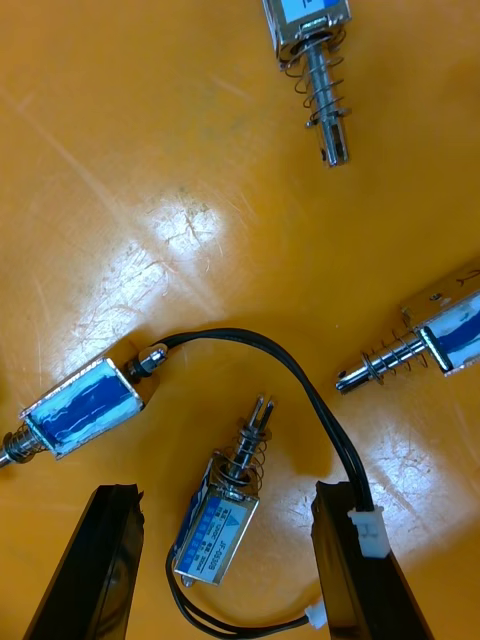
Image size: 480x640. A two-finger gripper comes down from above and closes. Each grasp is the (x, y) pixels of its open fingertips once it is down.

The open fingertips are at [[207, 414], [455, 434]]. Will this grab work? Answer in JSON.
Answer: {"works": true}

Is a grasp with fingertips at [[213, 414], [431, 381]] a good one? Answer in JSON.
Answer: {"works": true}

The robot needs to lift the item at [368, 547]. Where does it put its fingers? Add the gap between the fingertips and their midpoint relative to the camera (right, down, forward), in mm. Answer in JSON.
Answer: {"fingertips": [[256, 409], [329, 314]], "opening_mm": 29, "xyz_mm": [15, 13, 94]}

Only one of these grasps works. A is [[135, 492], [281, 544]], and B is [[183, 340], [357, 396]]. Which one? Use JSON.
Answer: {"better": "A", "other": "misses"}

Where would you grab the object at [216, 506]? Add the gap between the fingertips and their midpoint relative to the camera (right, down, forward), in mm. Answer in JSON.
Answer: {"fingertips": [[159, 479], [283, 499]], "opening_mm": 35, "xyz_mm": [-3, 50, 109]}

